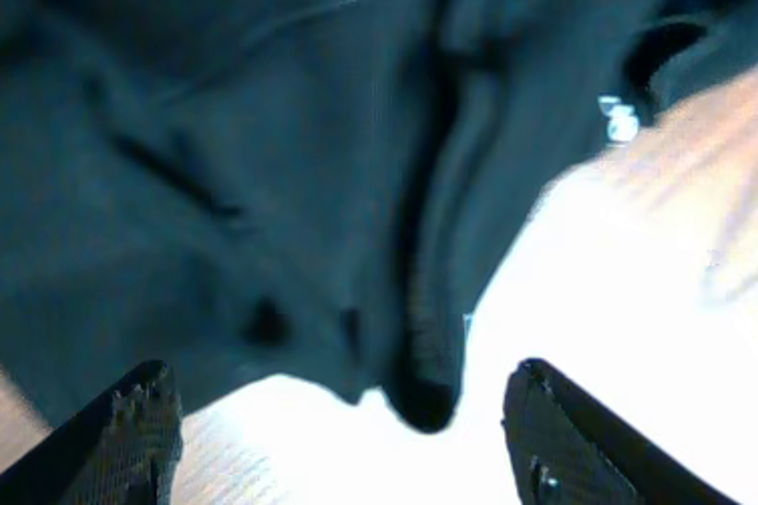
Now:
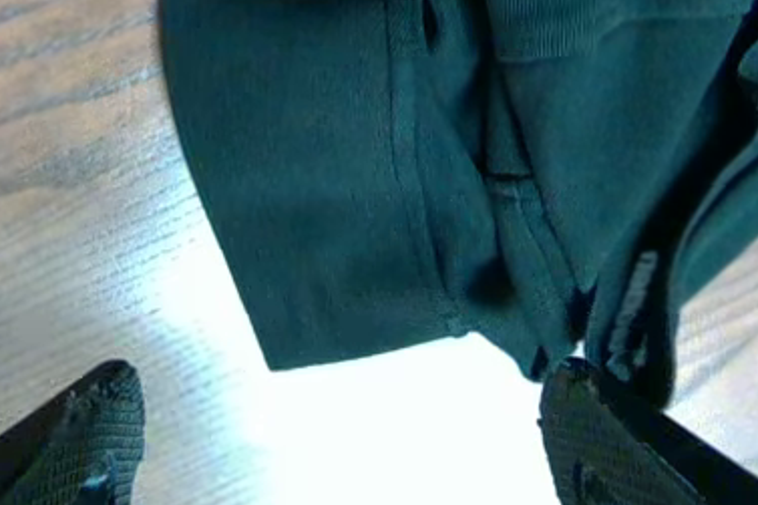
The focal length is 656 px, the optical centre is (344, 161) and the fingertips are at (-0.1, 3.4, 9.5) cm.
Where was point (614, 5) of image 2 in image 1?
[248, 15]
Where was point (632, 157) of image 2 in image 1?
[336, 165]
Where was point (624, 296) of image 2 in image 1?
[409, 302]
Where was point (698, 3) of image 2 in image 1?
out of view
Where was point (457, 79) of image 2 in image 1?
[145, 123]
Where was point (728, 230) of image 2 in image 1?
[492, 209]
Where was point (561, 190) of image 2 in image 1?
[272, 216]
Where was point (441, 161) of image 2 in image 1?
[162, 209]
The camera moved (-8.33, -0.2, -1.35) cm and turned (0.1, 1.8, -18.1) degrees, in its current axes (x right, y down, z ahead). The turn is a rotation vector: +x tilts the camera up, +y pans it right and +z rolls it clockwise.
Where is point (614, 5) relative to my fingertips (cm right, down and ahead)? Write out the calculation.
In image 1: (248, 15)
Lens distortion: small
With the camera's turn undone = (248, 15) rotated by (-0.1, -1.8, 18.1) degrees = (277, -10)
Parallax in x = 277 - 614 = -337 px
Pixels from centre = 277 - 344 = -67 px
Depth = (focal length * move right - pixels from centre * move ahead) / parallax = (656 * (-8.33) - (-67) * (-1.35)) / (-337) = (-5464.48 - 90.45) / (-337) = -5554.93 / (-337) = 16.5 cm
Right of the camera = (x - centre x) * depth / focal length = (614 - 344) * 16.5 / 656 = 6.8 cm
Down from the camera = (y - centre y) * depth / focal length = (5 - 161) * 16.5 / 656 = -3.9 cm
From the fingertips = (right, down, depth) - fingertips = (6.8, -3.9, 16.5) - (-0.1, 3.4, 9.5) = (6.9, -7.3, 7.0) cm
Would closing now pinch that exact spot? no
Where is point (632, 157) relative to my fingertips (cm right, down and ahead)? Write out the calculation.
In image 1: (336, 165)
Lens distortion: small
With the camera's turn undone = (336, 165) rotated by (-0.1, -1.8, 18.1) degrees = (315, 160)
Parallax in x = 315 - 632 = -317 px
Pixels from centre = 315 - 344 = -29 px
Depth = (focal length * move right - pixels from centre * move ahead) / parallax = (656 * (-8.33) - (-29) * (-1.35)) / (-317) = (-5464.48 - 39.15) / (-317) = -5503.63 / (-317) = 17.4 cm
Right of the camera = (x - centre x) * depth / focal length = (632 - 344) * 17.4 / 656 = 7.6 cm
Down from the camera = (y - centre y) * depth / focal length = (157 - 161) * 17.4 / 656 = -0.1 cm
From the fingertips = (right, down, depth) - fingertips = (7.6, -0.1, 17.4) - (-0.1, 3.4, 9.5) = (7.7, -3.5, 7.9) cm
Would closing now pinch that exact spot? no
